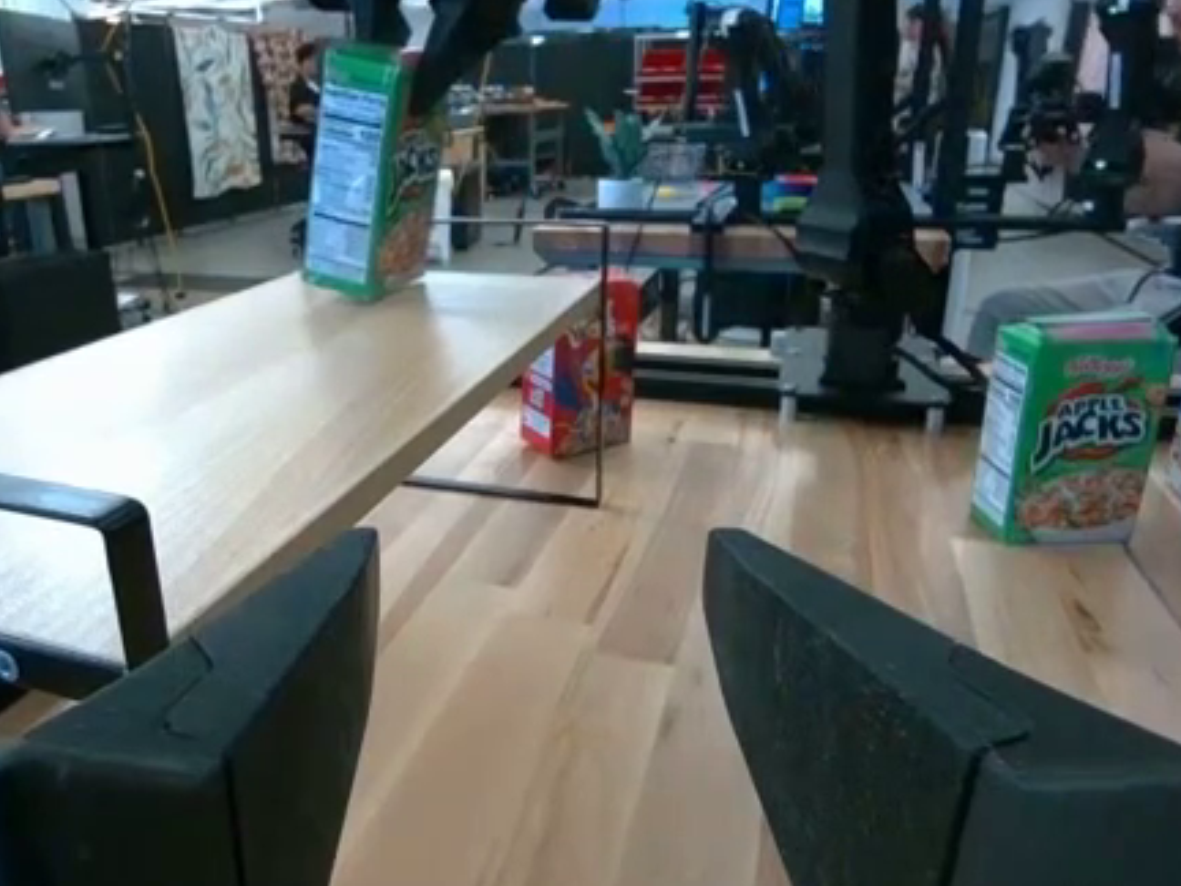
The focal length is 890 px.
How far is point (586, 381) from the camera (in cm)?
63.4
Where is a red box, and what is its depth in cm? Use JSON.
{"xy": [561, 381], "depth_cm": 62.9}
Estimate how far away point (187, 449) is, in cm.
28.2
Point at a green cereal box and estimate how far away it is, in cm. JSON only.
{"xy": [1083, 365], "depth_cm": 46.8}
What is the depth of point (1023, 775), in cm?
5.4
